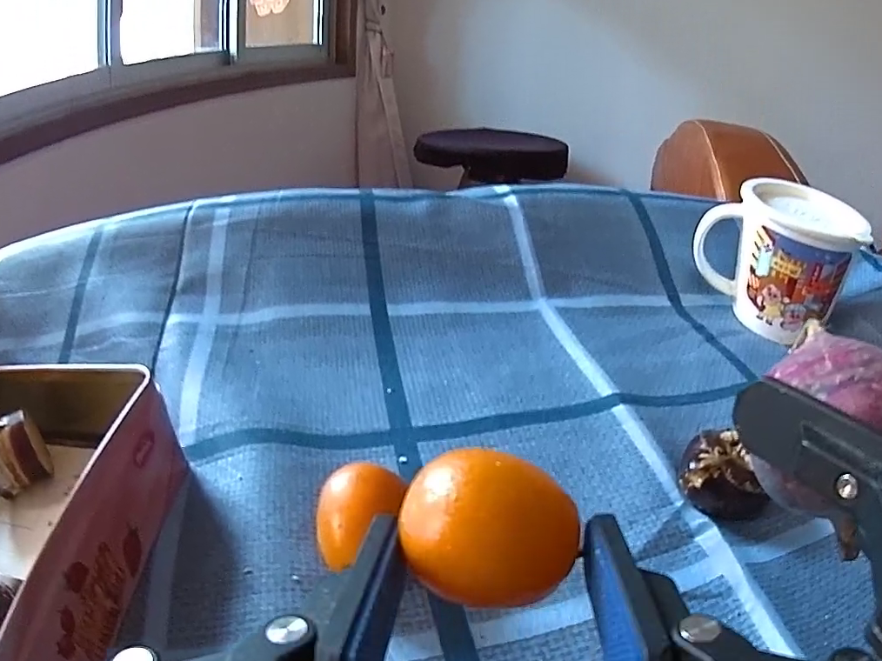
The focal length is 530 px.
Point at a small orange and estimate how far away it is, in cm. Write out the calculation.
Pixel: (487, 530)
Endpoints: (399, 527), (579, 527)
Span in pixels = 579 − 399 = 180 px
True span ≈ 3.7 cm
Distance = focal length × true span ÷ span in pixels = 530 × 3.7 ÷ 180 = 10.9 cm
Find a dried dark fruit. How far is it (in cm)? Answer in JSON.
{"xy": [718, 479], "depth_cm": 19.5}
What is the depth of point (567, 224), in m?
0.368
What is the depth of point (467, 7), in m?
1.945
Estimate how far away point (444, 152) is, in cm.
185.0
